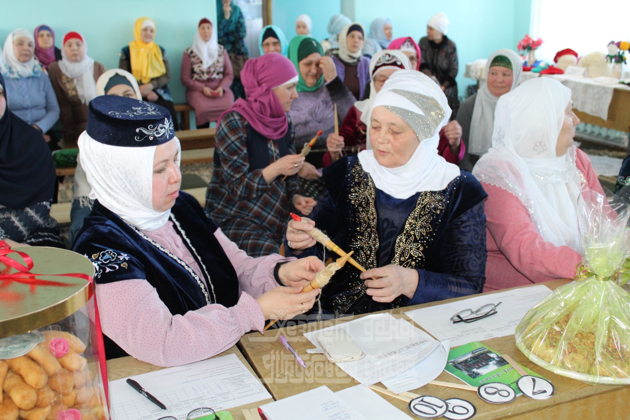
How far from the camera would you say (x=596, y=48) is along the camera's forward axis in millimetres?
8031

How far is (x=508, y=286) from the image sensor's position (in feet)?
7.00

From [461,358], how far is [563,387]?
0.22 m

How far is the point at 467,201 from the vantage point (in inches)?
73.5

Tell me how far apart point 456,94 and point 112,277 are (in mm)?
5760

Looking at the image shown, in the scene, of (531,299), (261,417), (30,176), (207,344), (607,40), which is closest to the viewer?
(261,417)

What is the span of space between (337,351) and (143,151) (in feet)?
2.33

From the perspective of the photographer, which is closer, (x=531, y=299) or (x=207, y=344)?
(x=207, y=344)

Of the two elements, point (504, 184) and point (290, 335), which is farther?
point (504, 184)

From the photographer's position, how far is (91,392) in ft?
2.90

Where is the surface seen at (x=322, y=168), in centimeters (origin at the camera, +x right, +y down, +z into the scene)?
(5, -29, 372)

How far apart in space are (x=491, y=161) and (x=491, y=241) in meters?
0.34

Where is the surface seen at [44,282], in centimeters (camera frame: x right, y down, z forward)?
(-42, 11, 82)

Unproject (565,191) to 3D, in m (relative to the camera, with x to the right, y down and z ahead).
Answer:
(1.07, -0.08, 2.26)

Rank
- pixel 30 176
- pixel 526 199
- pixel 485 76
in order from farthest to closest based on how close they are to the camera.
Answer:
pixel 485 76, pixel 30 176, pixel 526 199

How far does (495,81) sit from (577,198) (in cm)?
176

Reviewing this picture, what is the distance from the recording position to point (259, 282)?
1.72 m

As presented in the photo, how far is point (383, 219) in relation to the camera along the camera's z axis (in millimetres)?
1933

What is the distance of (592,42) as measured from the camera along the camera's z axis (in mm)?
8141

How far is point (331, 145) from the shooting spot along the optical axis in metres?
3.27

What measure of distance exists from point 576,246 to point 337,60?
13.4 ft

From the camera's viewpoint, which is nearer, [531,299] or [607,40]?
[531,299]

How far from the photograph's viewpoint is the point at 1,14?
18.0ft
